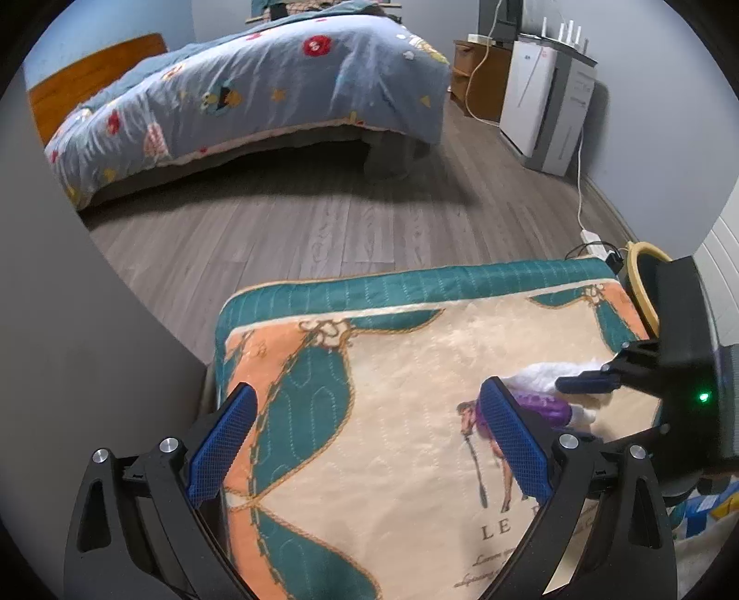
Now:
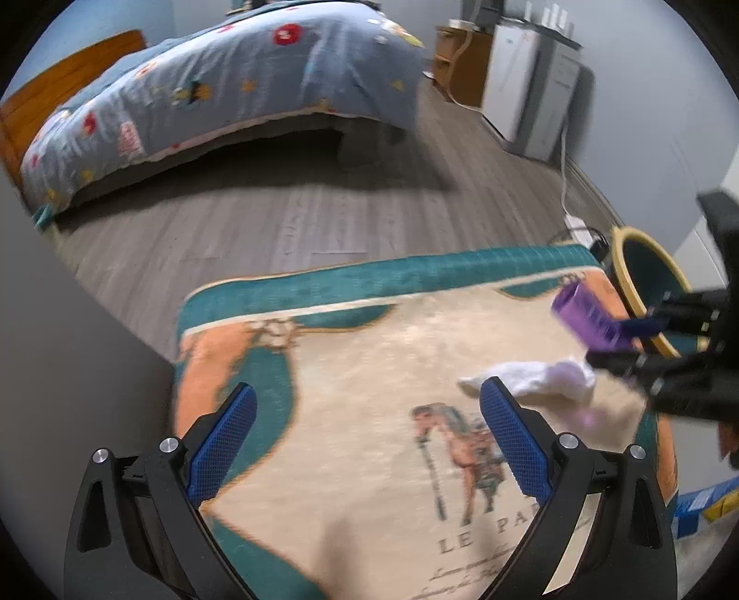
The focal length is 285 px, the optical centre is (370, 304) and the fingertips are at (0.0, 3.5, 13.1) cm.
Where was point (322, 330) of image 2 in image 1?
[374, 331]
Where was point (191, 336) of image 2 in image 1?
[240, 335]
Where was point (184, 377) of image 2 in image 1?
[234, 374]
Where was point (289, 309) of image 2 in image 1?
[342, 312]
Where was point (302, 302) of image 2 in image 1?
[354, 305]
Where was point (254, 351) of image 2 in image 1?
[307, 350]
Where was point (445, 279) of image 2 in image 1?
[483, 288]
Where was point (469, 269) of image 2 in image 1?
[503, 279]
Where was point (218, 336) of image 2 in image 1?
[270, 335]
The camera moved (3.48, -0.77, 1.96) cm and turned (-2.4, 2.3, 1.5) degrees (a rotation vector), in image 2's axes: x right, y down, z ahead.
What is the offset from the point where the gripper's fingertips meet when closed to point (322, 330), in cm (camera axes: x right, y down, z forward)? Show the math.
In image 1: (374, 331)
Lens distortion: small
Without the rotation = (374, 331) rotated by (2.4, -2.3, -1.5) degrees = (363, 319)
Parallax in x = 363 − 322 = 41 px
Pixels from centre = 363 − 370 = -7 px
Depth = (focal length × move right − pixels from centre × move ahead) / parallax = (285 × 3.48 − (-7) × 1.96) / 41 = (991.8 − (-13.72)) / 41 = 1005.52 / 41 = 24.5 cm
Right of the camera = (x − centre x) × depth / focal length = (322 − 370) × 24.5 / 285 = -4.1 cm
Down from the camera = (y − centre y) × depth / focal length = (330 − 304) × 24.5 / 285 = 2.2 cm
From the fingertips = (right, down, depth) − fingertips = (-4.1, 2.2, 24.5) − (0.0, 3.5, 13.1) = (-4.1, -1.3, 11.4) cm
Is that point where the fingertips would close? no
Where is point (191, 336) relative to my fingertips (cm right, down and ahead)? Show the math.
In image 1: (240, 335)
Lens distortion: too large to triangulate
Depth by eye ≈ 23.3 cm
Right of the camera ≈ -17.1 cm
Down from the camera ≈ 3.0 cm
From the fingertips = (right, down, depth) − fingertips = (-17.1, 3.0, 23.3) − (0.0, 3.5, 13.1) = (-17.1, -0.5, 10.2) cm
Is that point where the fingertips would close? no
